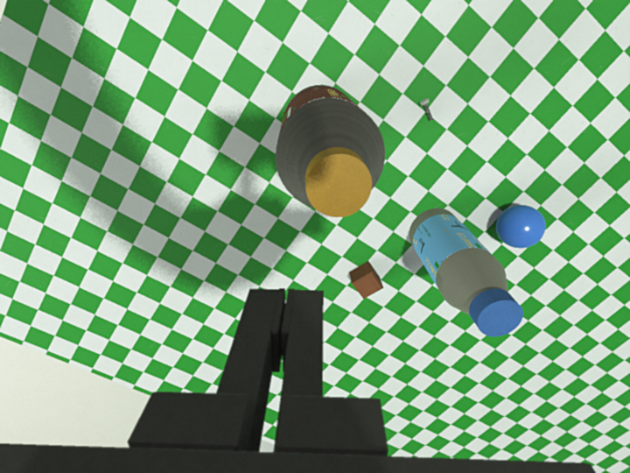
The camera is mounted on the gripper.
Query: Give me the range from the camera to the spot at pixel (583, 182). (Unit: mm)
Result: 341mm
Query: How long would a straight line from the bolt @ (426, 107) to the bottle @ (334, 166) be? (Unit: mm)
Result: 179mm
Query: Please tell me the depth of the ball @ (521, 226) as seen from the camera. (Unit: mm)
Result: 319mm
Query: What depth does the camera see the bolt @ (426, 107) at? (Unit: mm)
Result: 301mm
